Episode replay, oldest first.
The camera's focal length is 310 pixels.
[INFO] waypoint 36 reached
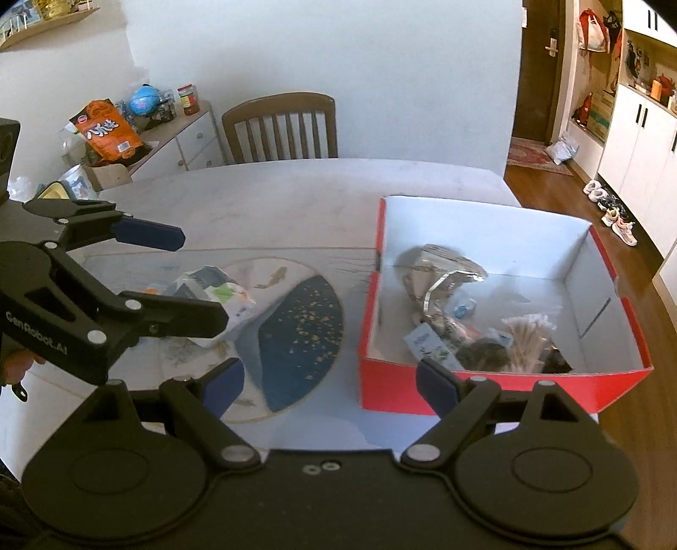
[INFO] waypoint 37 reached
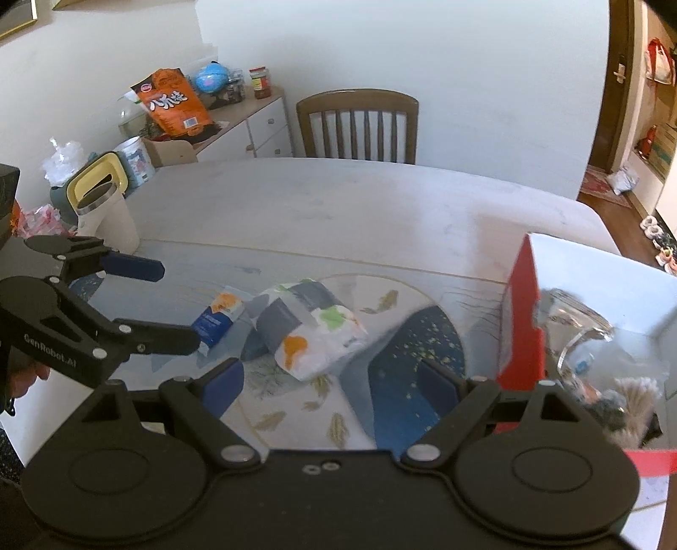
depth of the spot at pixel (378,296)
Depth: 36.6 cm.

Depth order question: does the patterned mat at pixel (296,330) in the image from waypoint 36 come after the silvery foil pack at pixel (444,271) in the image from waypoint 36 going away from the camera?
yes

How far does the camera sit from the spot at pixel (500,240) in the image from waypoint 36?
Around 33.1 cm.

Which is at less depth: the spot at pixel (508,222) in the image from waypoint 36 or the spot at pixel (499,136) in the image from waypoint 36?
The spot at pixel (508,222) in the image from waypoint 36 sits closer.

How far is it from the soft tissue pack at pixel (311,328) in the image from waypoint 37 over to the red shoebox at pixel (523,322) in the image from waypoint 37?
Close to 19.6 cm.

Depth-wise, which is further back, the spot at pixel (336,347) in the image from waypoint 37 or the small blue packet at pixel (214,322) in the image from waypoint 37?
The small blue packet at pixel (214,322) in the image from waypoint 37.

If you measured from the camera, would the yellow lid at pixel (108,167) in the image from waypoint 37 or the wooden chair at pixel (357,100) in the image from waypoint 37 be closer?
The yellow lid sits closer.

